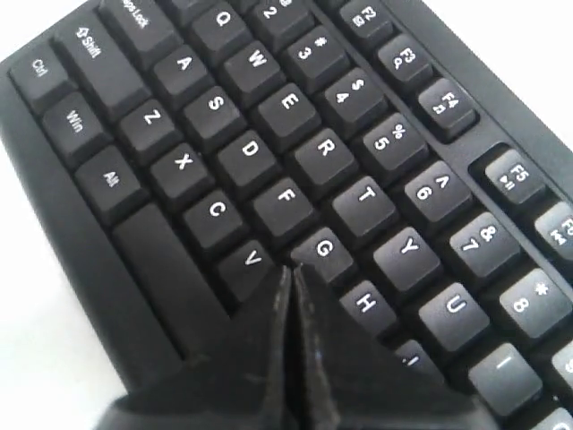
(1) Checking: how far is point (194, 310) from my camera right now?
A. 12.9 cm
B. 19.6 cm
C. 8.4 cm
D. 29.9 cm
Solution: A
(2) In terms of distance to the camera, which is greater: point (551, 31) or point (458, 102)?
A. point (458, 102)
B. point (551, 31)
Solution: B
(3) What distance is point (106, 217) from the camera at?
A. 13.9 cm
B. 3.3 cm
C. 6.7 cm
D. 28.5 cm
Solution: A
